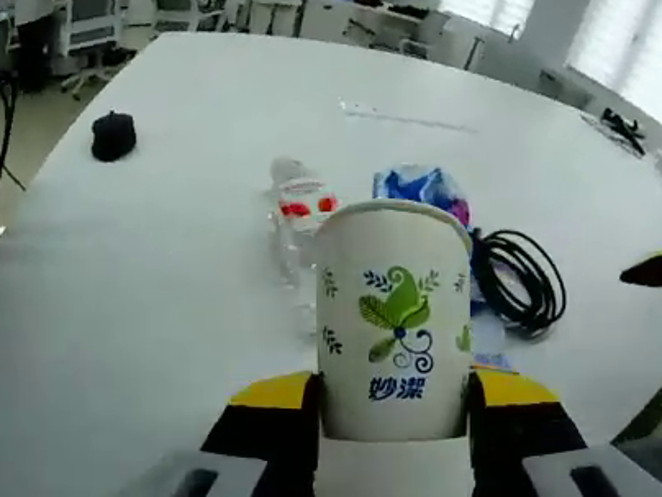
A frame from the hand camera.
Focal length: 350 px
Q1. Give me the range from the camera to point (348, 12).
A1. 277.2 cm.

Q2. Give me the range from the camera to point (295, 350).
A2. 23.6 cm.

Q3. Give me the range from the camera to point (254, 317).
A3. 24.9 cm.

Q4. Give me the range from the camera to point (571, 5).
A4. 196.9 cm.

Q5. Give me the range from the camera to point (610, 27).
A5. 167.7 cm.

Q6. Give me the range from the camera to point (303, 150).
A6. 43.4 cm.

